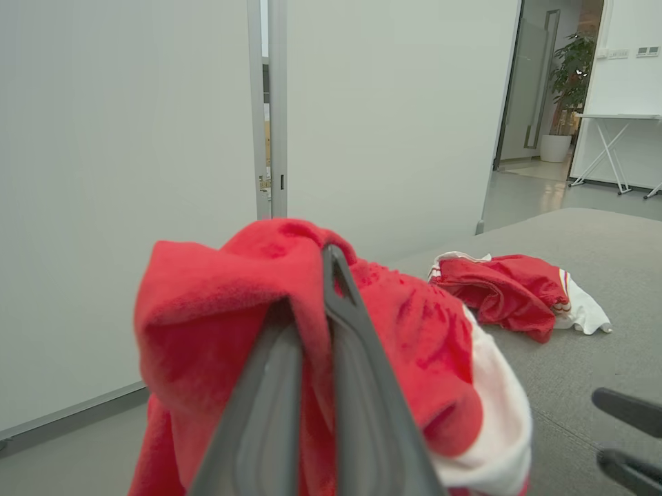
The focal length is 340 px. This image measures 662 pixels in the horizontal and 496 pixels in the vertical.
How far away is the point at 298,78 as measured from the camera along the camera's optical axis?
73.1 cm

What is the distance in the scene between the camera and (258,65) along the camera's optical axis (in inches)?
26.54

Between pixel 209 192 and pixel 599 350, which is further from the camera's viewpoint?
pixel 209 192

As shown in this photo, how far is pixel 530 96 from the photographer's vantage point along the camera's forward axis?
4405 mm

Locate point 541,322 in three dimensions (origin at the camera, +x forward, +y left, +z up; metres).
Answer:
(0.442, -0.265, -0.093)

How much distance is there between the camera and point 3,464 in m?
0.580

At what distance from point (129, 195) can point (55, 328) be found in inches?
11.08

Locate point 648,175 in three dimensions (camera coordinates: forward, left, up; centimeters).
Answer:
(306.0, -282.1, 64.7)

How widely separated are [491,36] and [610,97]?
2.956m

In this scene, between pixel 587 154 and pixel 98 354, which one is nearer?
pixel 98 354

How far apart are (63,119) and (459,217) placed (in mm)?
1237

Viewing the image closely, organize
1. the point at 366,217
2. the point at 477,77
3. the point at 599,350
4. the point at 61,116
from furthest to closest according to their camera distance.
1. the point at 477,77
2. the point at 366,217
3. the point at 61,116
4. the point at 599,350

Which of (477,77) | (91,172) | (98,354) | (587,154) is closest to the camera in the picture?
(91,172)

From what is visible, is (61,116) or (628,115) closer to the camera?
(61,116)

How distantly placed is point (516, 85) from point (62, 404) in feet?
16.479

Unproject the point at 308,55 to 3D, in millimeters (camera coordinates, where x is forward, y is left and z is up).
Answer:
(731, 49, 430)

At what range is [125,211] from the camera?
1.955 feet

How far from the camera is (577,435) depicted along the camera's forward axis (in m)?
0.358

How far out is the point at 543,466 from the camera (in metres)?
0.364

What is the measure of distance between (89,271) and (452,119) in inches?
43.13

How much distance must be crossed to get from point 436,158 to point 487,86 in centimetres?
34.1

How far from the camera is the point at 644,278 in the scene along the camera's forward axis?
2.062 ft

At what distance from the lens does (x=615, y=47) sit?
119.47 inches
